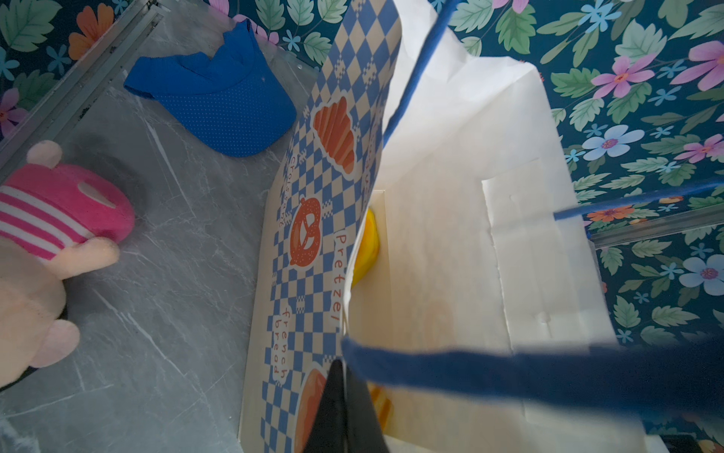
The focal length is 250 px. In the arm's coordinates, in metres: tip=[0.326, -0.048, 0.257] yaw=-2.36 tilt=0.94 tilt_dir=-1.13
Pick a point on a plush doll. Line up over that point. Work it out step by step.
Plush doll: at (66, 214)
Going straight down, the gripper lands at: (311, 365)
Offset right in the image ≈ -0.177 m
Offset up in the image ≈ 0.103 m
Image right, in the arm's axes = (cos(yaw), sin(yaw)) = (cos(-2.36), sin(-2.36)) = (-0.710, -0.704)
Image up, in the arm's axes = (-sin(yaw), cos(yaw)) = (0.704, -0.710)
Move = offset right * image right + offset up * image up = -0.177 * (-0.710, -0.704) + 0.103 * (0.704, -0.710) = (0.198, 0.051) m
New position = tip + move = (0.326, -0.048) + (0.198, 0.051) = (0.524, 0.003) m
Distance to move = sqrt(0.198^2 + 0.051^2) = 0.204 m
Lined up to begin with (within 0.02 m)? 0.204 >= 0.02, so no
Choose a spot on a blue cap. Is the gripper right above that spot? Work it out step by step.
Blue cap: at (224, 95)
Going straight down, the gripper lands at: (311, 365)
Offset right in the image ≈ -0.089 m
Offset up in the image ≈ 0.298 m
Image right, in the arm's axes = (cos(yaw), sin(yaw)) = (cos(-2.36), sin(-2.36)) = (-0.710, -0.704)
Image up, in the arm's axes = (-sin(yaw), cos(yaw)) = (0.704, -0.710)
Move = offset right * image right + offset up * image up = -0.089 * (-0.710, -0.704) + 0.298 * (0.704, -0.710) = (0.273, -0.149) m
New position = tip + move = (0.326, -0.048) + (0.273, -0.149) = (0.599, -0.197) m
Distance to move = sqrt(0.273^2 + (-0.149)^2) = 0.311 m
Lined up (within 0.02 m)? 0.311 >= 0.02, so no
